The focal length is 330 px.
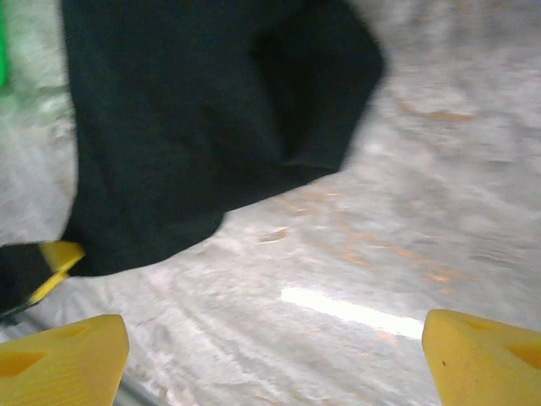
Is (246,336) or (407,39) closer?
(407,39)

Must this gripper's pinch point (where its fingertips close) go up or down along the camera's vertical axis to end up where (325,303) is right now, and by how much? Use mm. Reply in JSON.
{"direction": "down", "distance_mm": 28}

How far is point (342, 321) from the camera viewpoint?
0.667 feet

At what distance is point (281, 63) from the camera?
0.613 ft

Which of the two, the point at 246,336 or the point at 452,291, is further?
the point at 246,336

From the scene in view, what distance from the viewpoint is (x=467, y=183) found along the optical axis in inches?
6.10

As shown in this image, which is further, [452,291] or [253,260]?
[253,260]

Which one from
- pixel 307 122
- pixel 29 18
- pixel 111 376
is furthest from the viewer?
pixel 29 18

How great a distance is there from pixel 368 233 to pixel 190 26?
18.0cm

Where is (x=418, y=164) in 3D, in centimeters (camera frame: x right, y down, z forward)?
(7.4, -2.0, 16.6)

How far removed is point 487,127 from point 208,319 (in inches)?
9.37

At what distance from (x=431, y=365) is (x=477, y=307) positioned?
8.8cm

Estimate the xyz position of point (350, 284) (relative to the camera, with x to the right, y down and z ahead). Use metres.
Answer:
(0.047, 0.049, 0.197)

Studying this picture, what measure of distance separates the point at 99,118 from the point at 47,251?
0.14 metres

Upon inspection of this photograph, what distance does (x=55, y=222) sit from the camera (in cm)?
42.9

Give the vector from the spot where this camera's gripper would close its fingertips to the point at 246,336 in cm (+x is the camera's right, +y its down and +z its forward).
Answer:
(-2.0, 6.7, 16.0)

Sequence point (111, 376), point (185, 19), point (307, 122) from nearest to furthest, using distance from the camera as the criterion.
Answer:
1. point (111, 376)
2. point (307, 122)
3. point (185, 19)

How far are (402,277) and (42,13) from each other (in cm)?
46.6

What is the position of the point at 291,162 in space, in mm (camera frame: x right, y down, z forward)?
(11, -24, 192)

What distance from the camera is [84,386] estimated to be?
0.07m

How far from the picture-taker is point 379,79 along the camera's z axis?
167mm

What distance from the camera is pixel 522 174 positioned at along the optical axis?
0.467 feet

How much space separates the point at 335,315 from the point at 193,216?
0.416 feet

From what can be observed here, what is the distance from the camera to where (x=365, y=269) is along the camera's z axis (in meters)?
0.19

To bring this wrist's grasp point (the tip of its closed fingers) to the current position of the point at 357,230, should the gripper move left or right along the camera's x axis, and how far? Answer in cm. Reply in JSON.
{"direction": "right", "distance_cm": 4.8}

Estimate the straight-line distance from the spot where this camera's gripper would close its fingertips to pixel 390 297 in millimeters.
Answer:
113

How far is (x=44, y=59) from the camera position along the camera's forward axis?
0.39 m
